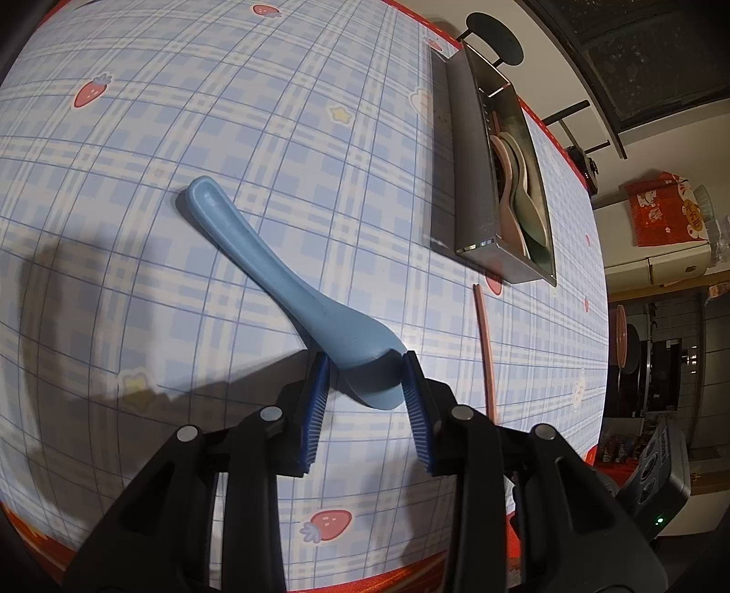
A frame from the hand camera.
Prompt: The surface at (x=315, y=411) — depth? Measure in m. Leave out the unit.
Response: 0.085

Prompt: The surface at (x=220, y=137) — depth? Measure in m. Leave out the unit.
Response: 0.117

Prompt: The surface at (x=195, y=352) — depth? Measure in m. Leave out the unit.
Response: 0.102

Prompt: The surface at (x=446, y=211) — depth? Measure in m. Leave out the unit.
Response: 0.192

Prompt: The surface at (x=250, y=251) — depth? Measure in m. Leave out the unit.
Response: 0.115

